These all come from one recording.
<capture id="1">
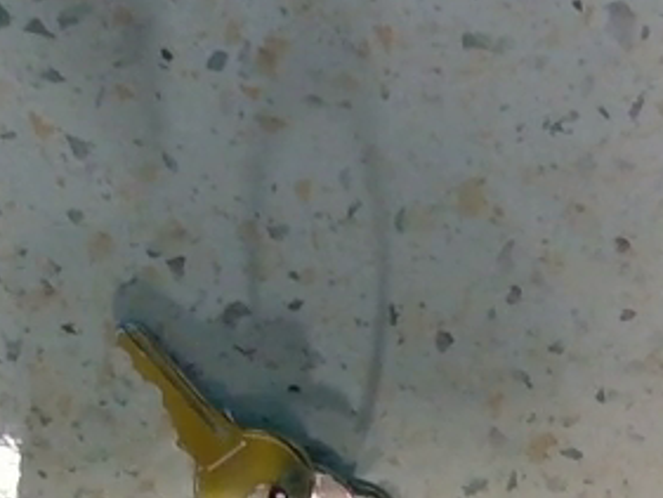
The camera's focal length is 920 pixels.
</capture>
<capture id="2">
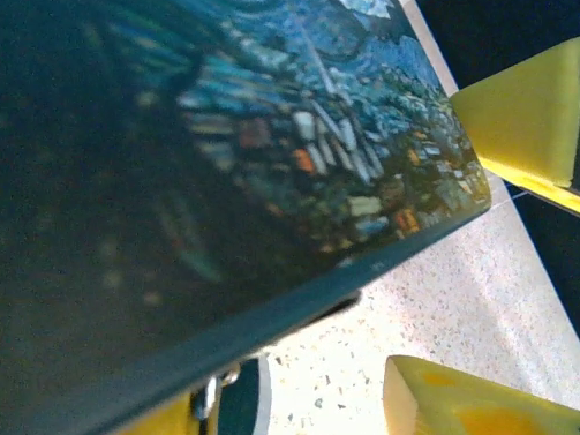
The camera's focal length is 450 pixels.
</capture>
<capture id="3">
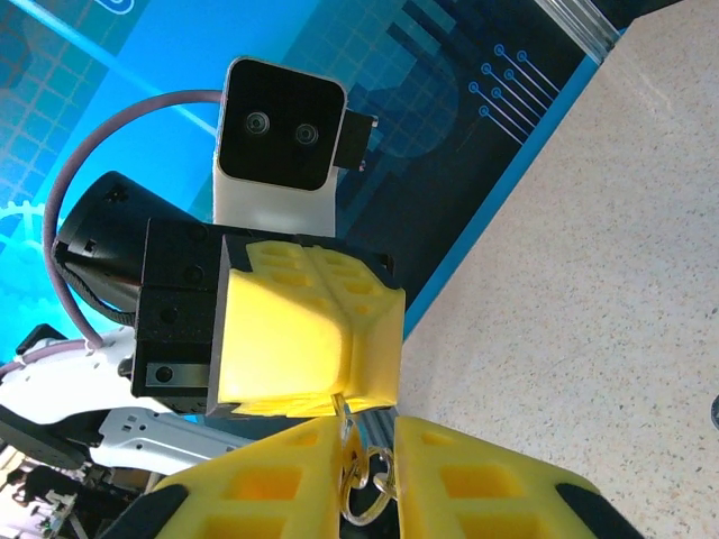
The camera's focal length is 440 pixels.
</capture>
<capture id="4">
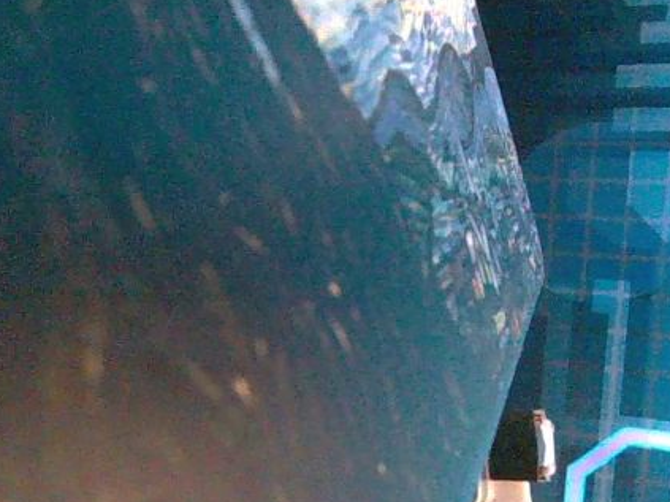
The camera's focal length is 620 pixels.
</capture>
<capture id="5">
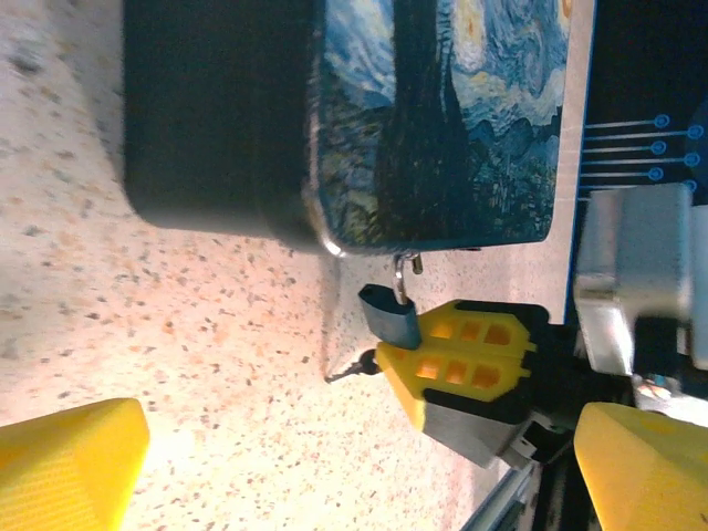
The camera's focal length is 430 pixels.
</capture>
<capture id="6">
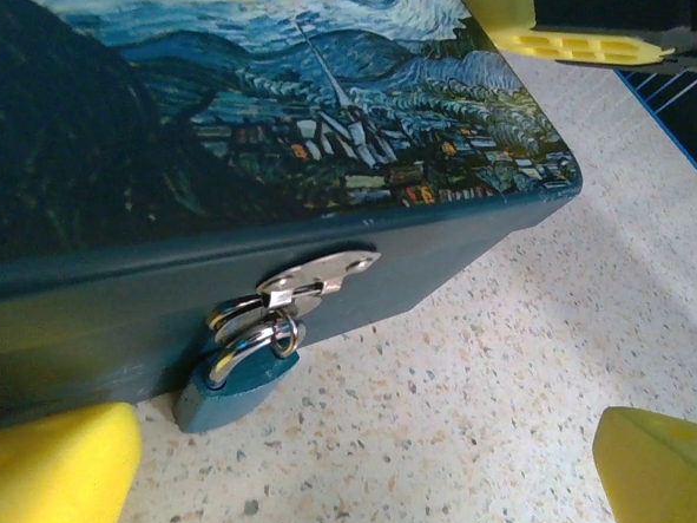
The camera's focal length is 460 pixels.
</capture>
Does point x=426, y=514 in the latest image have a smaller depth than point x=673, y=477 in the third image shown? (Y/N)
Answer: Y
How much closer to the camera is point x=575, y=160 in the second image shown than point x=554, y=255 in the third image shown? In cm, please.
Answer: 43.9
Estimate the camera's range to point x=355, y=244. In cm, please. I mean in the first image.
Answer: 10.3
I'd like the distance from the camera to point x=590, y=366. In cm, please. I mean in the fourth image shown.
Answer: 63.1
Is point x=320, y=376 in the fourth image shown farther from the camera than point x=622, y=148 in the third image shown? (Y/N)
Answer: N
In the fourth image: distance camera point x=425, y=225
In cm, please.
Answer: 8.1
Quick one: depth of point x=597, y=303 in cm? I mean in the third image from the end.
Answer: 63.4
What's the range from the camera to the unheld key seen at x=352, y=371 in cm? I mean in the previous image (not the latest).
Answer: 21.6
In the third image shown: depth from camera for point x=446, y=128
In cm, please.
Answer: 75.1
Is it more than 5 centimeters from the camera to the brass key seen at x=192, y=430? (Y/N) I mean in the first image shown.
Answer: Y
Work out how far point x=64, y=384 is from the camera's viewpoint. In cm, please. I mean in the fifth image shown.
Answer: 11.3
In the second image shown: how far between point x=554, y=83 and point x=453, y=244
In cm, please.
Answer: 21.9
